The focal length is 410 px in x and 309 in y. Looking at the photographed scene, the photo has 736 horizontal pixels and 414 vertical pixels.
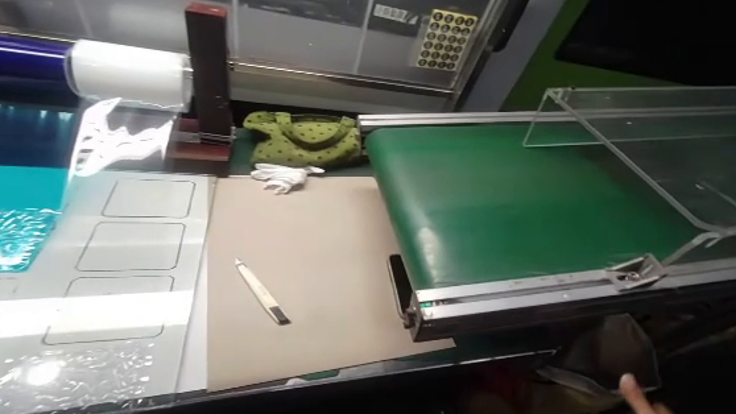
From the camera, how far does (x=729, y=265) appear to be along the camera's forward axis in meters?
0.42

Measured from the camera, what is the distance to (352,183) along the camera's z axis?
840 mm

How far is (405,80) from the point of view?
890 mm

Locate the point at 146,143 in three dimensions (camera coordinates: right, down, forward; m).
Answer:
(-0.319, -0.121, 0.651)

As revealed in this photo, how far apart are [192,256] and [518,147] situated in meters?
0.54

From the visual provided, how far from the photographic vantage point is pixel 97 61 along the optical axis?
64.8cm

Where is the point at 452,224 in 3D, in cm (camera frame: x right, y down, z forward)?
(11.1, 2.9, 51.3)

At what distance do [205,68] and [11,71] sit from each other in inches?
9.67

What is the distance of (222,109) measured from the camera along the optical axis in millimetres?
734

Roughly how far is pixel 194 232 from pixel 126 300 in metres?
0.16

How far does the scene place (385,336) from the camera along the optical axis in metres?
0.56

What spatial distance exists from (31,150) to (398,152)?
547 mm

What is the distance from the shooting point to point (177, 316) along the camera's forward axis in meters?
0.54

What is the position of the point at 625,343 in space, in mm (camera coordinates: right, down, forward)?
(561, 393, 810)

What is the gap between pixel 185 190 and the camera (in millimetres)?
747

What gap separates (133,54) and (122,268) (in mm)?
412

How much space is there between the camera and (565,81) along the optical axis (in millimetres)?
962
